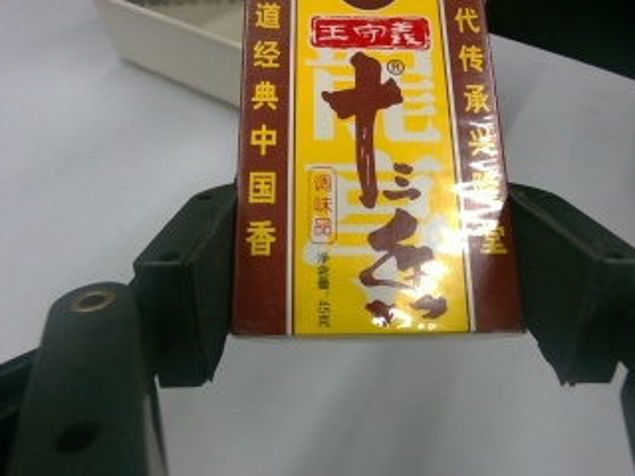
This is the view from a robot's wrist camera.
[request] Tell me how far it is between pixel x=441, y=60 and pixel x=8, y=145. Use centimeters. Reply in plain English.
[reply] Approximately 25.3 centimeters.
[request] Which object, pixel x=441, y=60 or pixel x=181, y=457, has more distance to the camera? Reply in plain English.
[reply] I'd go with pixel x=181, y=457.
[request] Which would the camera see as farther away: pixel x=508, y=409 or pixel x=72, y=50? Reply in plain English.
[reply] My answer is pixel x=72, y=50.
